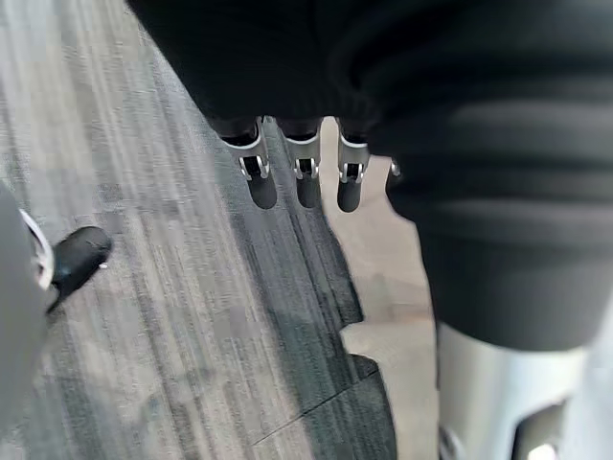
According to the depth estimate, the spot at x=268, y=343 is 54 centimeters from the camera.
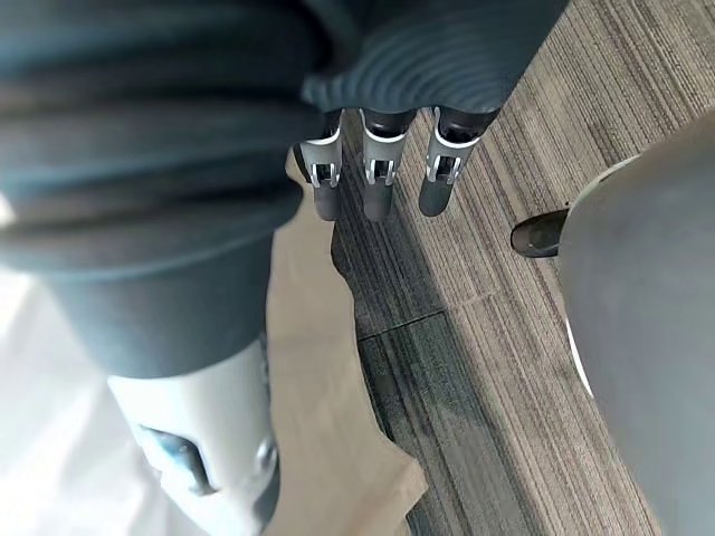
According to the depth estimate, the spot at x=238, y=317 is 6 centimeters from the camera.
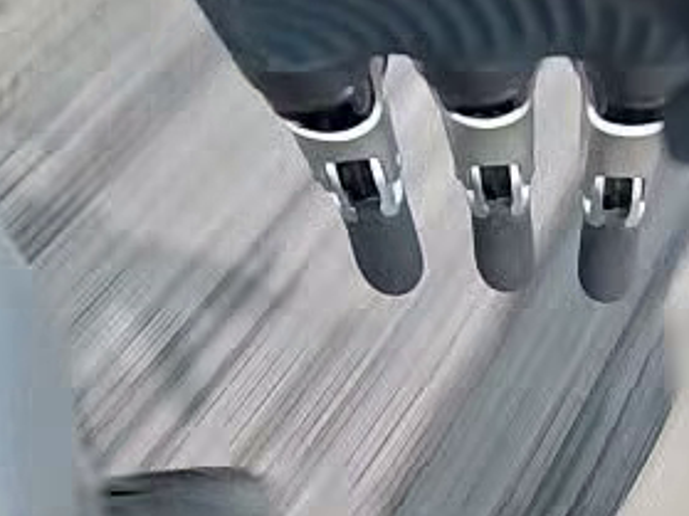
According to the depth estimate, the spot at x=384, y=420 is 55 centimeters from the camera.
